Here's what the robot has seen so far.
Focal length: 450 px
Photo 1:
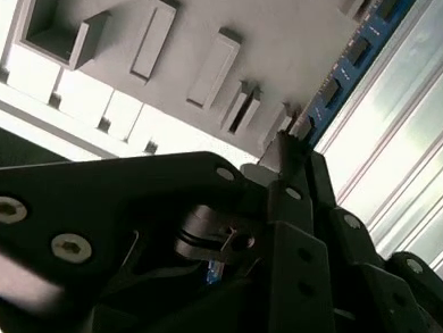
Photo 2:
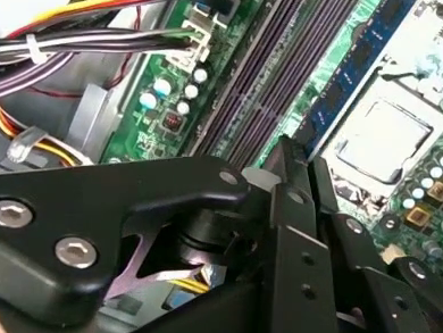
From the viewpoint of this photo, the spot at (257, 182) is 0.133 meters away.
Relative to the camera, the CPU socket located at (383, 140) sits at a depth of 0.220 meters.
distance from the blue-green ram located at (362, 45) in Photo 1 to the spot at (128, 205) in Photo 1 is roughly 0.113 meters
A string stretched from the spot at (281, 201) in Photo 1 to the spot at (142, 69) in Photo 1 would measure 0.238 meters.
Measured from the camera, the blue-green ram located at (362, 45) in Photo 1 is 0.162 meters away.
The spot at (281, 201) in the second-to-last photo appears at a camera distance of 0.113 meters.
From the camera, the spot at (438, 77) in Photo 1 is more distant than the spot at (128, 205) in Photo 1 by 0.236 meters.
